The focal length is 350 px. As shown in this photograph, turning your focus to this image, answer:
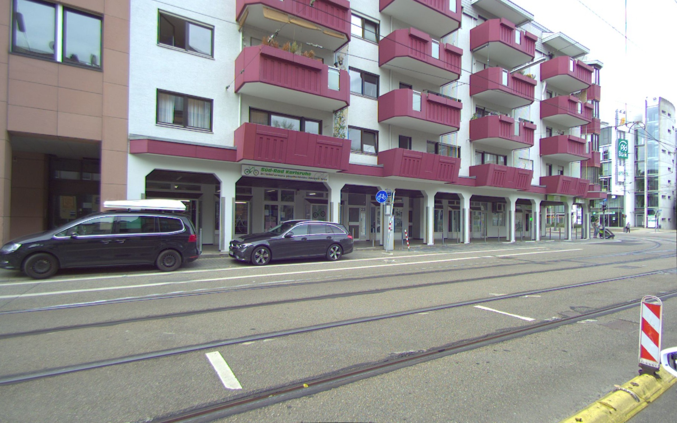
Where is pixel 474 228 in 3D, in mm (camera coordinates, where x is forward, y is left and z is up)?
(27975, -10713, -1152)

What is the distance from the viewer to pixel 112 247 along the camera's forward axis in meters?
9.44

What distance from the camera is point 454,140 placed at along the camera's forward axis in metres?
19.4

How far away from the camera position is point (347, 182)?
17080 millimetres

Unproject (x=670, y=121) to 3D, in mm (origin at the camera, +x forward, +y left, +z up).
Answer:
(73882, -70129, 18920)

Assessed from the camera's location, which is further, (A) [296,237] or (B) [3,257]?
(A) [296,237]

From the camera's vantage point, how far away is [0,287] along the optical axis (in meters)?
7.29

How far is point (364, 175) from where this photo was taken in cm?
1740

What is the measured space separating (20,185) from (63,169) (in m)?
8.09

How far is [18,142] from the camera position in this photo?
12.1 metres

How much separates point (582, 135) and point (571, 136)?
12.2 feet

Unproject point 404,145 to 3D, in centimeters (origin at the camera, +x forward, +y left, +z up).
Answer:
(2010, -370, 382)

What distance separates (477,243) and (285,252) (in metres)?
13.1

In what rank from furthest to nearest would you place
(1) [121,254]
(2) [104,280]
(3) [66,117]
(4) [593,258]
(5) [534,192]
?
(5) [534,192] > (4) [593,258] > (3) [66,117] > (1) [121,254] > (2) [104,280]

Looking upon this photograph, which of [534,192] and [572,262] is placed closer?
[572,262]

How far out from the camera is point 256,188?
18.5m

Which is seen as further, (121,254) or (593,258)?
(593,258)

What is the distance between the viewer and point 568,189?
26459 mm

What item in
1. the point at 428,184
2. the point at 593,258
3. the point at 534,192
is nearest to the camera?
the point at 593,258

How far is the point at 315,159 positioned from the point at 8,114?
31.8 ft

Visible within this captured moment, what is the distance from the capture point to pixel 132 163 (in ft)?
39.3

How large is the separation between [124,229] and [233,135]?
17.8 feet

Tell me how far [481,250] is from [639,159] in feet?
251
